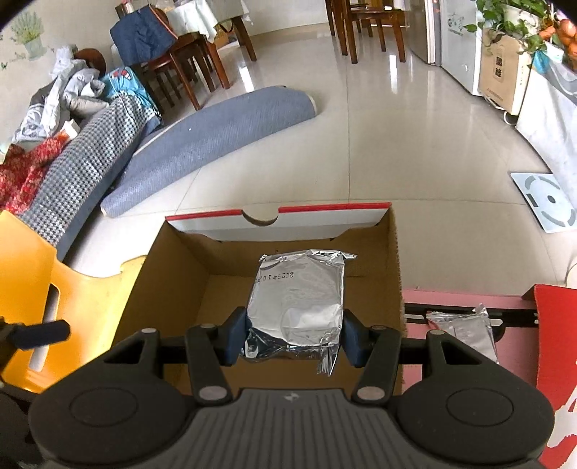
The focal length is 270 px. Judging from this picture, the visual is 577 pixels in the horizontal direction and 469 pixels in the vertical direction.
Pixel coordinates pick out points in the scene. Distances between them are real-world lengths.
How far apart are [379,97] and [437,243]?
2.956ft

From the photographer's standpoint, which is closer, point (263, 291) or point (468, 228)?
point (263, 291)

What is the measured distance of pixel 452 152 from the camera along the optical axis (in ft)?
2.579

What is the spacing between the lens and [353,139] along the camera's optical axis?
36.44 inches

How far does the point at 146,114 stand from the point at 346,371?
5.184 feet

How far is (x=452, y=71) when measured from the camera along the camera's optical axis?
1137mm

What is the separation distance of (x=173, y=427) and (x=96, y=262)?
1.118m

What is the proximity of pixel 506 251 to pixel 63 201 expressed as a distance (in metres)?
1.558

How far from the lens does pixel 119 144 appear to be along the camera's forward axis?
1088 millimetres

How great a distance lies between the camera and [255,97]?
1.130 m

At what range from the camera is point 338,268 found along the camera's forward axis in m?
0.145

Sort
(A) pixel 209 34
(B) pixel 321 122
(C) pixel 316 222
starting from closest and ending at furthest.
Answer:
1. (C) pixel 316 222
2. (B) pixel 321 122
3. (A) pixel 209 34

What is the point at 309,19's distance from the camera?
248.4 cm

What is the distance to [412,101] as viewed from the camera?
1.044 meters

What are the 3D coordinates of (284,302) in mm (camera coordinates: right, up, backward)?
(-3, -26, -134)

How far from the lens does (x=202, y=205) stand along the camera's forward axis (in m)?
0.882

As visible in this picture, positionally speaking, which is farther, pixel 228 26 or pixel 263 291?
pixel 228 26

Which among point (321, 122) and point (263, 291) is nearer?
point (263, 291)

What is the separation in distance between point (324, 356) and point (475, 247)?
644 mm

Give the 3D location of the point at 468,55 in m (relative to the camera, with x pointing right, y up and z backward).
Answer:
(0.918, 1.000, -0.869)

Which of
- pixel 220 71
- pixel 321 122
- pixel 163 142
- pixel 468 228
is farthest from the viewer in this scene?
pixel 220 71

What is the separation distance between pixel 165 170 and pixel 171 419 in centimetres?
108.8

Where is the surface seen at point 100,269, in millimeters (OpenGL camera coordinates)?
(-722, -72, -836)
